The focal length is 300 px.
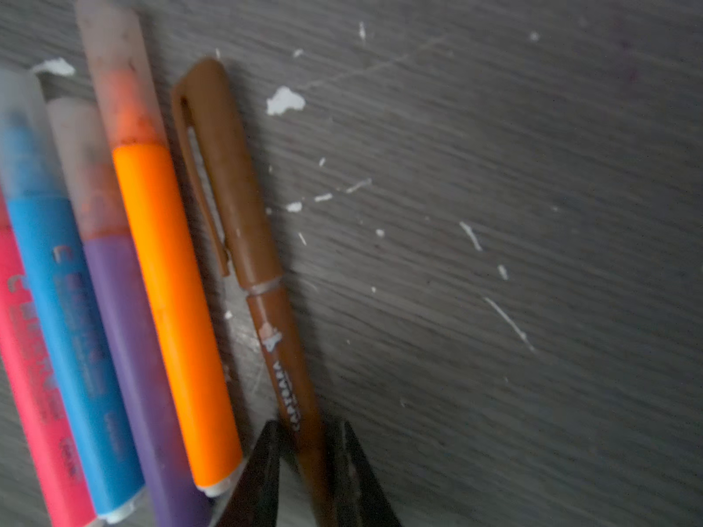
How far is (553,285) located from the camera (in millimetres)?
93

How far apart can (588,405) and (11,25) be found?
20.7cm

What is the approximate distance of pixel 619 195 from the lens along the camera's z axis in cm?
9.1

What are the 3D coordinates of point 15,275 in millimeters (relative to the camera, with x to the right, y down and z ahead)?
(-101, 3, 75)

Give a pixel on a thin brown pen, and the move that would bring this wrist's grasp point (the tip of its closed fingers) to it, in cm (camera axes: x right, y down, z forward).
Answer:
(270, 319), offset (-0.8, -3.7, -1.4)

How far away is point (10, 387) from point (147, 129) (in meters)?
0.105

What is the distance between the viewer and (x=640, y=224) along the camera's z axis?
0.092 metres

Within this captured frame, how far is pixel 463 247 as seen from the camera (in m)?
0.091

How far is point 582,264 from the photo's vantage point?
0.092 metres

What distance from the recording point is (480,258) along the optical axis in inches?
3.59

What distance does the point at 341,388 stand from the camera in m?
0.094

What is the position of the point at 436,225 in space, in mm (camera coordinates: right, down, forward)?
(24, -10, 90)

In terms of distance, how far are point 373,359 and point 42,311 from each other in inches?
3.92

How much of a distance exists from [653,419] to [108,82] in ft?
0.575

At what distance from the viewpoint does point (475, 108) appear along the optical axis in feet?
0.285
